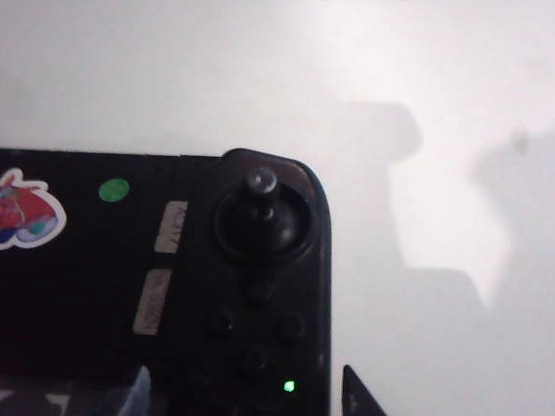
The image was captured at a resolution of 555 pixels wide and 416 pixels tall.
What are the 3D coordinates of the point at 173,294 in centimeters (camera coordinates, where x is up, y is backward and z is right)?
(-2.3, -11.7, -2.8)

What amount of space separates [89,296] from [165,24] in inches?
6.99

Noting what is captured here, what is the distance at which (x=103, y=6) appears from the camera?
0.256 metres

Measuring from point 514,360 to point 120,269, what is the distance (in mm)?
129

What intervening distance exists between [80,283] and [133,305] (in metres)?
0.019

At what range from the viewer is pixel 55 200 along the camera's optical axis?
148 millimetres

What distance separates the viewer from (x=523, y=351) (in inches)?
5.57

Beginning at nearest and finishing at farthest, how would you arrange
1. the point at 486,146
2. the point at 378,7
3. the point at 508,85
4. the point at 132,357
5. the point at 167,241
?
the point at 132,357 → the point at 167,241 → the point at 486,146 → the point at 508,85 → the point at 378,7

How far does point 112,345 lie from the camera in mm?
117

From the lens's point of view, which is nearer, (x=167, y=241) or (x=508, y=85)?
(x=167, y=241)

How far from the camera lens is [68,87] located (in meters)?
0.218

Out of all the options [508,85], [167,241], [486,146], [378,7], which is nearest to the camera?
[167,241]

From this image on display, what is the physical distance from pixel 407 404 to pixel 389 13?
0.675 ft

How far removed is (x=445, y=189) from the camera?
0.177 meters

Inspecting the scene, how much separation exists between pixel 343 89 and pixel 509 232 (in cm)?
10.0

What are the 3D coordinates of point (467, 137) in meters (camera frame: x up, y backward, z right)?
(0.032, -0.192, 0.086)

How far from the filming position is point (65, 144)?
0.197m

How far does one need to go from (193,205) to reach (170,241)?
14 millimetres

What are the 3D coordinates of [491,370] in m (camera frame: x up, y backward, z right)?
(-0.052, -0.139, 0.069)

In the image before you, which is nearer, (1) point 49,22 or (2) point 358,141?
(2) point 358,141

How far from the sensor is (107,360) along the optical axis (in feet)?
0.378

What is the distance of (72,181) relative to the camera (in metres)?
0.154

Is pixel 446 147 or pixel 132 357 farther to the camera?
pixel 446 147
